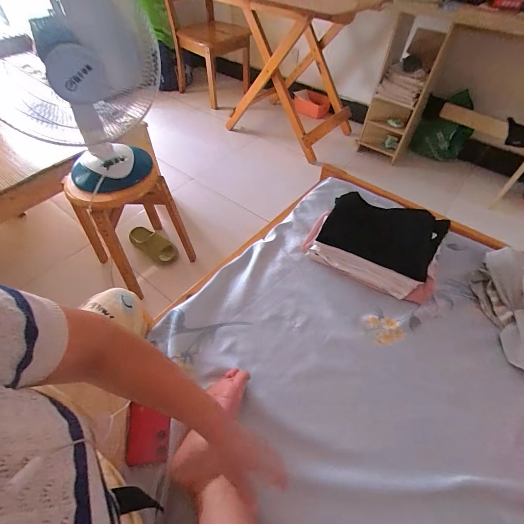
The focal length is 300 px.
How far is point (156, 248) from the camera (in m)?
1.277
